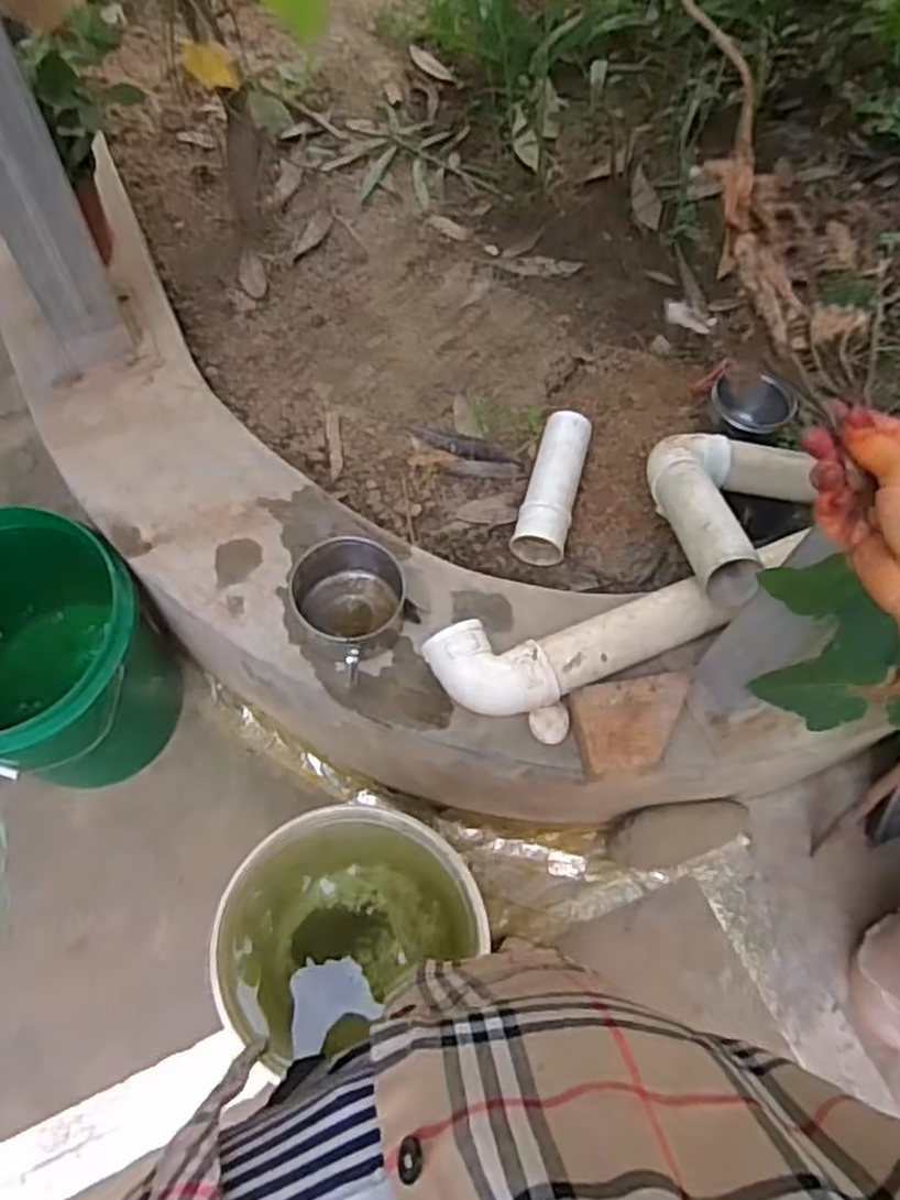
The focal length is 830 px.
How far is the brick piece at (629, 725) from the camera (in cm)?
100.2
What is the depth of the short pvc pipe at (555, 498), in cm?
129.2
